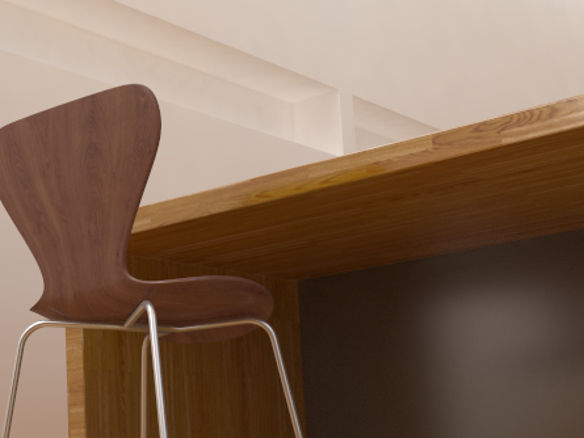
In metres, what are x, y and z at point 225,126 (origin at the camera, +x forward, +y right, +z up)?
(3.72, -0.21, 0.29)

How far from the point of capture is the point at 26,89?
3.06 meters

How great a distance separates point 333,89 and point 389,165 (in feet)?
8.02

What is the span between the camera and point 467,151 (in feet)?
5.94

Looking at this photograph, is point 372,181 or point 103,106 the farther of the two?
point 372,181

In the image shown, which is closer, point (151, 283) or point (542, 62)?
point (151, 283)

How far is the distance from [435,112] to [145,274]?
2656 mm

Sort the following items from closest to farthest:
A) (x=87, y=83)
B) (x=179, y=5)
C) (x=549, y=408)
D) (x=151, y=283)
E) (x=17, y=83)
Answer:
(x=151, y=283) < (x=549, y=408) < (x=17, y=83) < (x=87, y=83) < (x=179, y=5)

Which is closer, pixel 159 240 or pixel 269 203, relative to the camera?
pixel 269 203

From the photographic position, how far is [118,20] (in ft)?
11.6

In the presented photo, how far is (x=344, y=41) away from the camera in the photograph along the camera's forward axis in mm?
4399

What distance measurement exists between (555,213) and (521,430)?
0.50 meters

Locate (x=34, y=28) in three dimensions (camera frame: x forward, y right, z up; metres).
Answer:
(3.43, -0.75, 0.56)

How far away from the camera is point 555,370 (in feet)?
8.01

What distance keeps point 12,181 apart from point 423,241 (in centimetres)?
93

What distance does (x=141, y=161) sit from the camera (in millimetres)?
1768

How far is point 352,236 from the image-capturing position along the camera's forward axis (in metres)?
2.38

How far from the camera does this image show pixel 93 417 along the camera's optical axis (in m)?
2.26

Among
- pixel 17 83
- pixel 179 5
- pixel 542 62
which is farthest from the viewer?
pixel 542 62

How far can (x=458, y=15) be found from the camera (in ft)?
17.1

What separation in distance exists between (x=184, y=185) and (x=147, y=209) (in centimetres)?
130

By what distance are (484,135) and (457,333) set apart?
2.92 feet

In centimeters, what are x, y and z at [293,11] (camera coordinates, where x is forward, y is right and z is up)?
(416, 0, 73)
